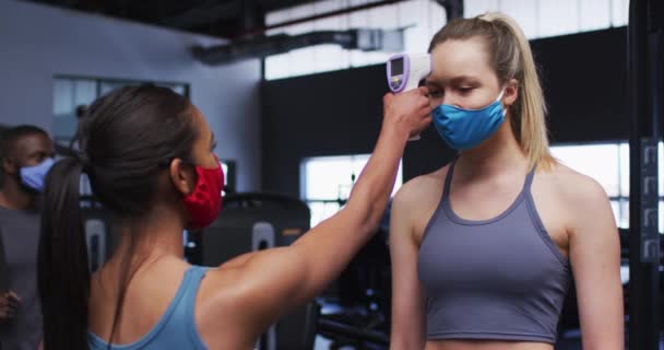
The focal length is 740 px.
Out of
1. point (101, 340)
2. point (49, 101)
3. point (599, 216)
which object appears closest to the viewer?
point (101, 340)

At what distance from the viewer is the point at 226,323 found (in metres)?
1.01

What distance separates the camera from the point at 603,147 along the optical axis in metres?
7.92

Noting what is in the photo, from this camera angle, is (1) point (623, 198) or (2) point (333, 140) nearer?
(1) point (623, 198)

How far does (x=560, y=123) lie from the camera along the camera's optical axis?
319 inches

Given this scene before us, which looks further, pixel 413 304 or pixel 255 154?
pixel 255 154

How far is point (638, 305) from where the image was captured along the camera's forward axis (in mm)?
1752

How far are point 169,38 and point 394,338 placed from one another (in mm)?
9758

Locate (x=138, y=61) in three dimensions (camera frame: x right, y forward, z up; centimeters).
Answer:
(-269, 1029, 157)

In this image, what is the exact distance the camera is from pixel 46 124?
9273 millimetres

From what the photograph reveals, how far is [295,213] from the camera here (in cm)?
280

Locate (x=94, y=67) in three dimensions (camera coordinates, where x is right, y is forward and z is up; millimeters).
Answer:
(-3147, 9820, 1425)

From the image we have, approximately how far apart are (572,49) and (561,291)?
23.1 feet

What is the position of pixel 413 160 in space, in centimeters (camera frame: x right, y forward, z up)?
(20, 186, 4)

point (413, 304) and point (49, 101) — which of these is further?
point (49, 101)

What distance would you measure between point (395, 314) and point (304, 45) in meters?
8.49

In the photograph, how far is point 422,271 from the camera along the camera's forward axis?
1.46 meters

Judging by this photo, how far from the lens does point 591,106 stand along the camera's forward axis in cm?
782

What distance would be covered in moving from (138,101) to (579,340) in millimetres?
4717

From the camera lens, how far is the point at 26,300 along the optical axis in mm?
2473

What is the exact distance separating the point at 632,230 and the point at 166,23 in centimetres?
1263

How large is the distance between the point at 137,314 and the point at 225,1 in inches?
468

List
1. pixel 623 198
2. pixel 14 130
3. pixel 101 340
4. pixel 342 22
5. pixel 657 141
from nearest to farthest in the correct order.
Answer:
pixel 101 340 → pixel 657 141 → pixel 14 130 → pixel 623 198 → pixel 342 22
